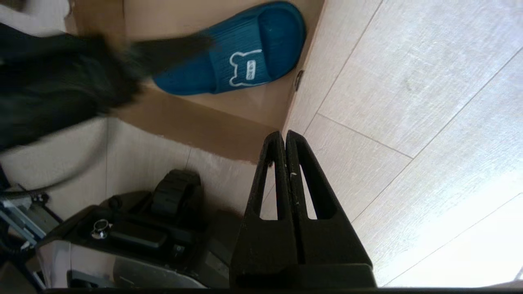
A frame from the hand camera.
Measure the width of the boxed slipper from the image. A rough figure will do. 10 centimetres
